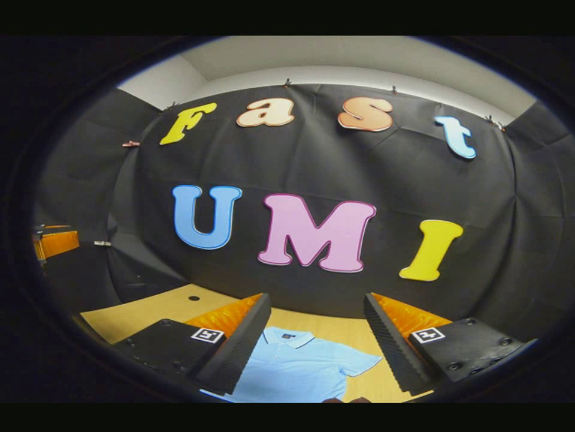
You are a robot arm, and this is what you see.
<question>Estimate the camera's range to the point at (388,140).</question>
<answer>0.548 m</answer>
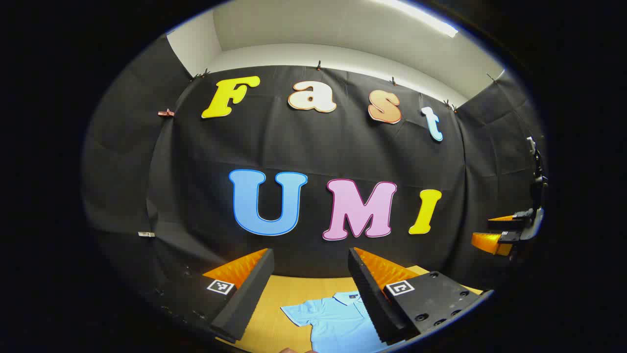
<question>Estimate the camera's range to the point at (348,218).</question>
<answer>0.651 m</answer>
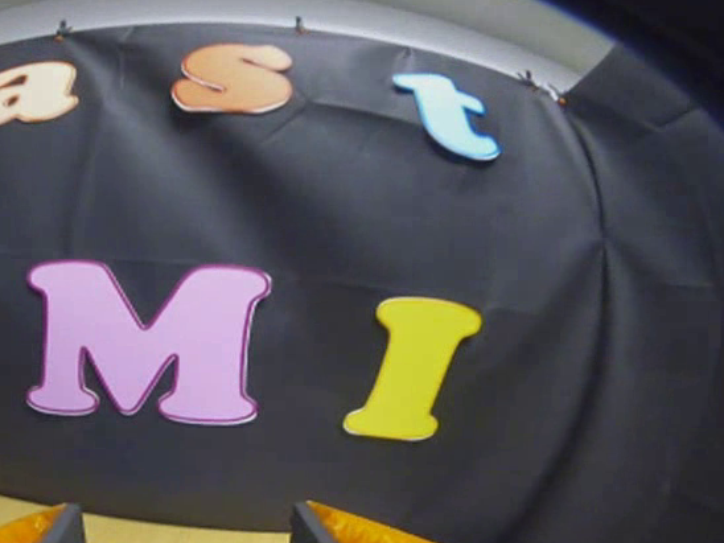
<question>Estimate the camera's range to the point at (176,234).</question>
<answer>0.589 m</answer>
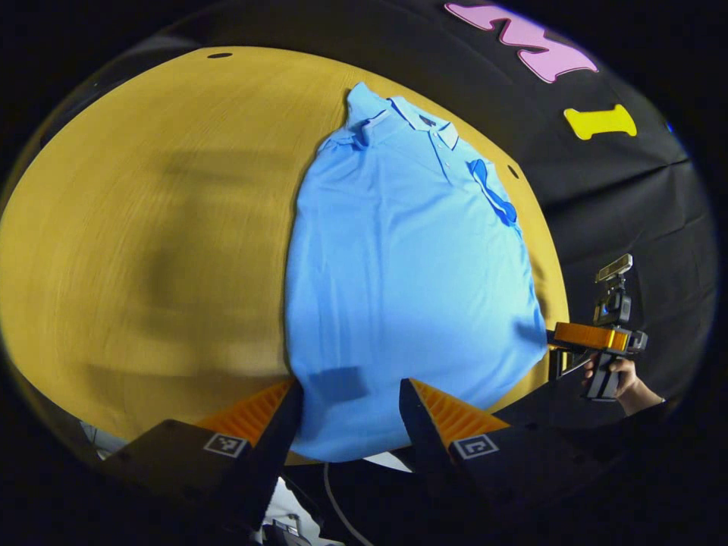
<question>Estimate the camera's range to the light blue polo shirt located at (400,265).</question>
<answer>0.215 m</answer>
